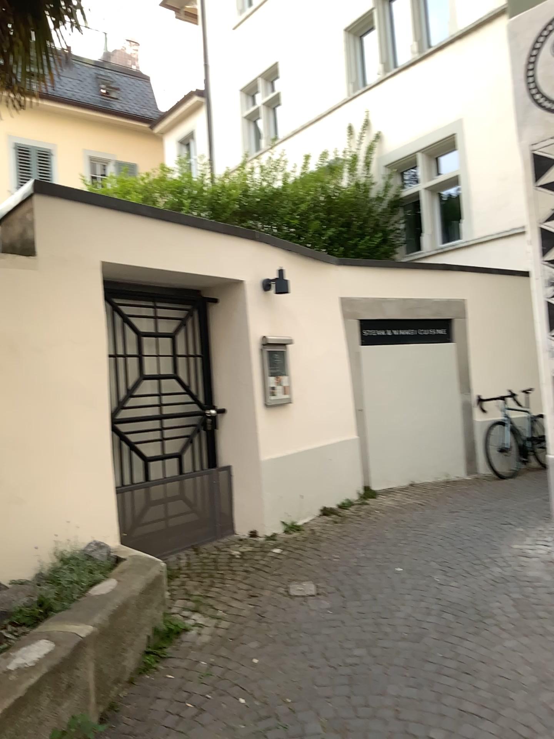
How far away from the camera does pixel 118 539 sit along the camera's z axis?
3945 millimetres

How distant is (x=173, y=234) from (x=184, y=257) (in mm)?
185

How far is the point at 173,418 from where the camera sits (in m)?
5.00

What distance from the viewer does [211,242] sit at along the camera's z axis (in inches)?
190

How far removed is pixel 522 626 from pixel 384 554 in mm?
1336

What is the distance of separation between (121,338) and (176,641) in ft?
7.38

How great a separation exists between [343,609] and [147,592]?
1154 mm

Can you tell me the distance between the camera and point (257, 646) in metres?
3.18

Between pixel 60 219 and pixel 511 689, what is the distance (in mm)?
3454

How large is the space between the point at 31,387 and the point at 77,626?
150 centimetres

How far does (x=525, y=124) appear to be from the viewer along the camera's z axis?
16.1ft

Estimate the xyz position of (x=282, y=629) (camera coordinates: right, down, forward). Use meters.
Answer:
(0.03, 1.43, 3.37)

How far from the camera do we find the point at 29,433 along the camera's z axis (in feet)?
11.5

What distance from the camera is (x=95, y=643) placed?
2.58 meters

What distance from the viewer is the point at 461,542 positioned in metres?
4.64

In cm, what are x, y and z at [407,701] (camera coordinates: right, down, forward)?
(55, 143, 264)

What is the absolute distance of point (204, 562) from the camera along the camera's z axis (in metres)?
4.42

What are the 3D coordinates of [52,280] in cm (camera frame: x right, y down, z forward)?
(-135, -52, 369)
